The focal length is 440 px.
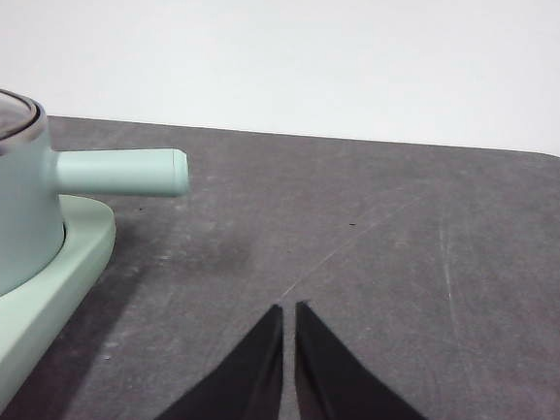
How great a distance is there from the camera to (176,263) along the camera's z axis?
1.269 ft

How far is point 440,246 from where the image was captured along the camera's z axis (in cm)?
44.1

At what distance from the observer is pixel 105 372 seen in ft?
0.909

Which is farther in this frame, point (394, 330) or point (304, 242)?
point (304, 242)

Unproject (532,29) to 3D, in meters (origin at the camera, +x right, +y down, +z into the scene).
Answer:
(0.370, -0.265, 0.639)

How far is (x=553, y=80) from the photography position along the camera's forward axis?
671 mm

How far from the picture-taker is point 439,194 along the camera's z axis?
55.7 centimetres

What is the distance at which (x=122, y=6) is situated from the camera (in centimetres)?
65.6

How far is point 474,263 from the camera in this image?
0.419 meters

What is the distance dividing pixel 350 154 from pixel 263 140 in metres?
0.141

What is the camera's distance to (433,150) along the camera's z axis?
2.319 ft

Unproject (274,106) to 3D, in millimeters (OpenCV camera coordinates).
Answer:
(-9, -169, 713)

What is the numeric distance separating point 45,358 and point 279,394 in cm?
23.7

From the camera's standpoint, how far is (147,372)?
0.279 m

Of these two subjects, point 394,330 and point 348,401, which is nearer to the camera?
point 348,401

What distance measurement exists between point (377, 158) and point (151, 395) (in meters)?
0.489

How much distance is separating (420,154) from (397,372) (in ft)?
1.524

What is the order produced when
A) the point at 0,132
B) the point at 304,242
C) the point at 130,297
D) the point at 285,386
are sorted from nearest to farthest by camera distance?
the point at 0,132, the point at 285,386, the point at 130,297, the point at 304,242

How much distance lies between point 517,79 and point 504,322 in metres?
0.478

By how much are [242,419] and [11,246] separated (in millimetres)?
231

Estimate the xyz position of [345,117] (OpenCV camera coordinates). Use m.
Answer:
(0.107, -0.151, 0.717)

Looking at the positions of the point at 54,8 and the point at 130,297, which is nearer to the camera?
the point at 130,297

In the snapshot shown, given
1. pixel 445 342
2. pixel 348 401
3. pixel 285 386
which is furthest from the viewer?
pixel 445 342
